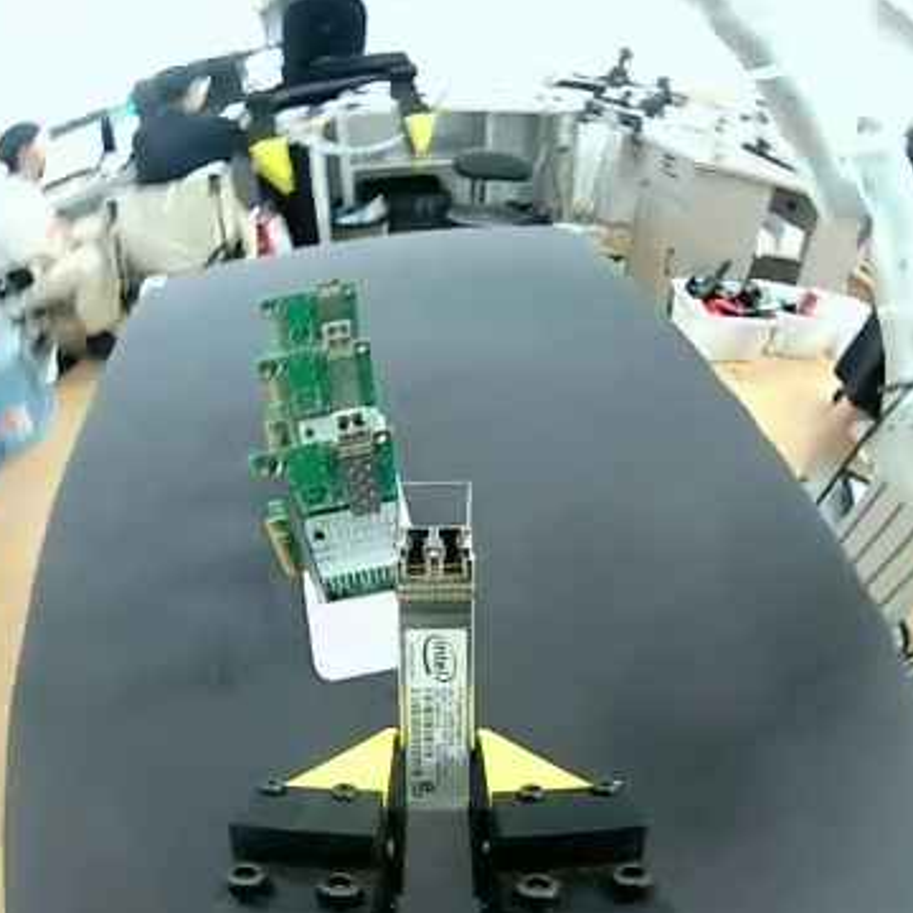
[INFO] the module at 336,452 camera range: 226 mm
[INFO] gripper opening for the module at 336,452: 62 mm
